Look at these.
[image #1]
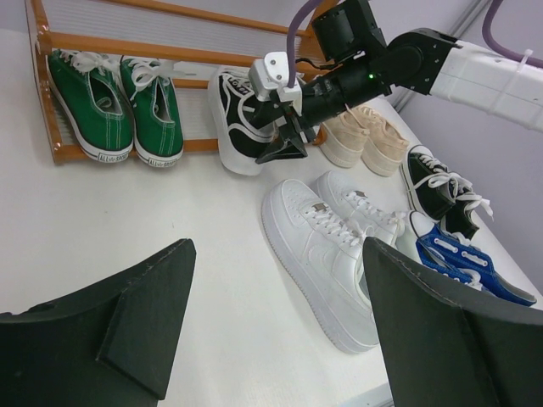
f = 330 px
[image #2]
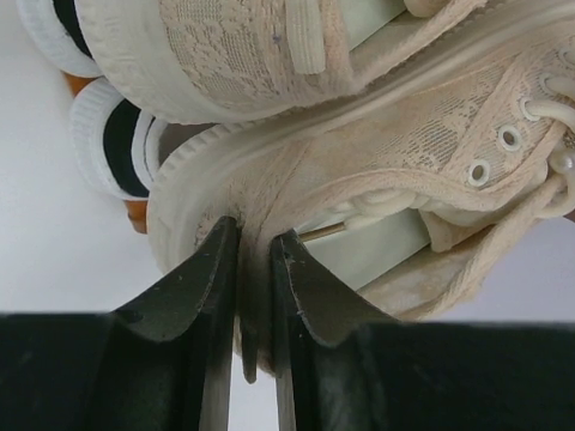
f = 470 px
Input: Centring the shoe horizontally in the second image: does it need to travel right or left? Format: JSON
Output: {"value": "left"}
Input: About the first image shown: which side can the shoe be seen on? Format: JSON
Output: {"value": "left"}
